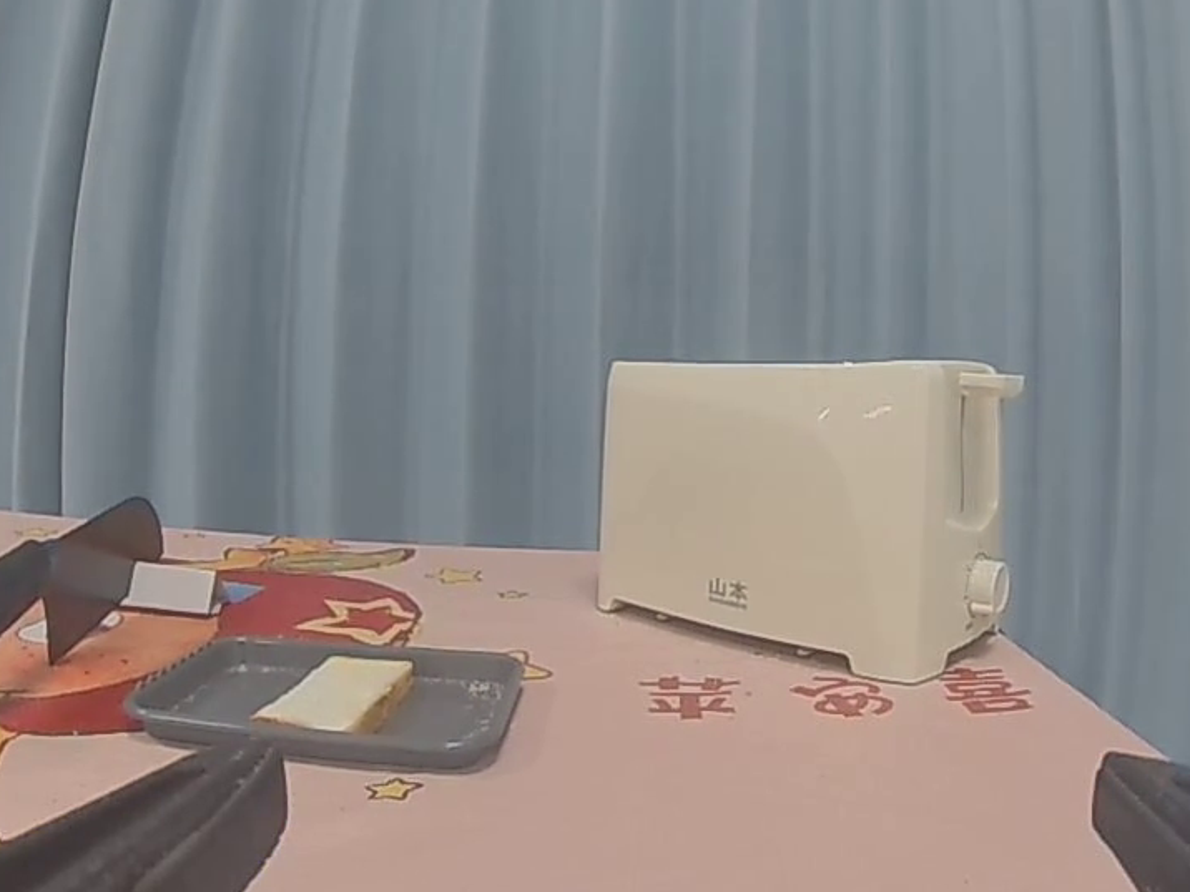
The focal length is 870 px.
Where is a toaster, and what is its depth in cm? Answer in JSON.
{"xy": [778, 502], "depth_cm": 45.4}
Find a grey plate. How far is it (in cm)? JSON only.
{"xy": [457, 706], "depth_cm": 35.5}
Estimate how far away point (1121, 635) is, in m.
1.251
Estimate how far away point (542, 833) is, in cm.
26.3
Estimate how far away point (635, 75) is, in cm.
123.5
